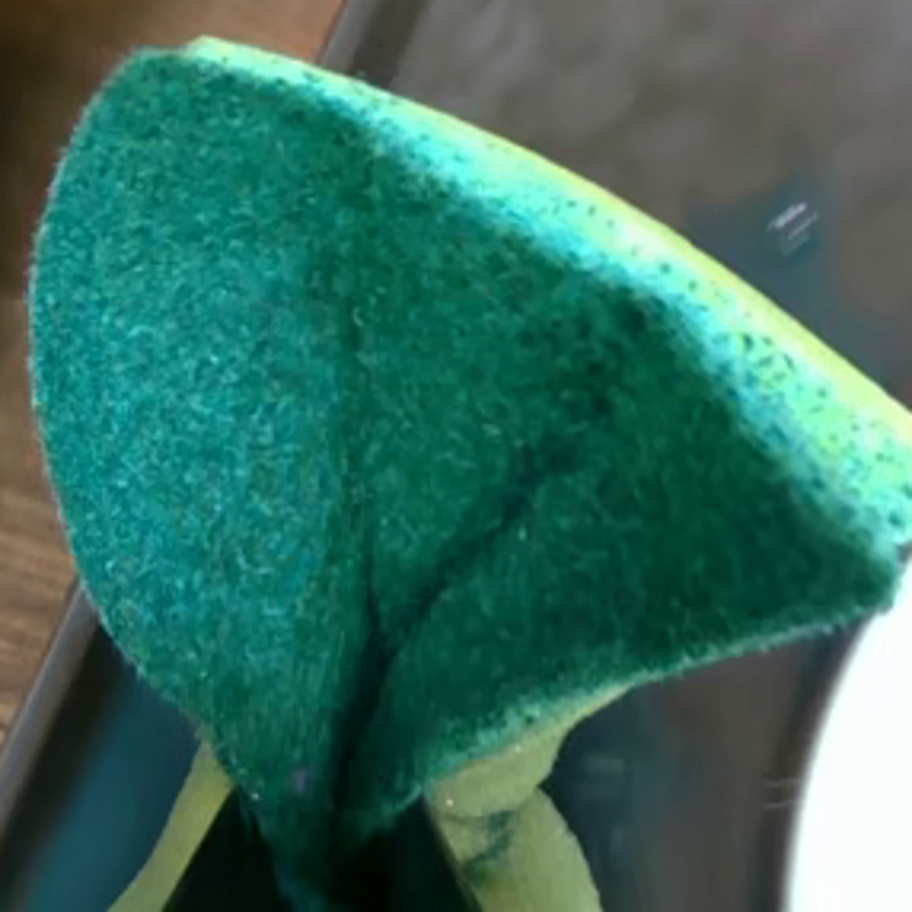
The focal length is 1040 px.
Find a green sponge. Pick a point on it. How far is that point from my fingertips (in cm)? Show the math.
Where the fingertips would meet: at (322, 835), depth ≈ 9.5 cm
Green sponge: at (479, 476), depth ≈ 8.6 cm
Forward = object depth - fingertip depth = 8.6 - 9.5 = -0.9 cm
Right of the fingertips ≈ 1.3 cm
Down from the fingertips ≈ -3.3 cm
Distance = sqrt(forward^2 + right^2 + down^2) = sqrt((-0.9)^2 + 1.3^2 + (-3.3)^2) = 3.7 cm
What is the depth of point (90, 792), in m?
0.137
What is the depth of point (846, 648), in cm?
17.9
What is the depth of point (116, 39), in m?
0.140
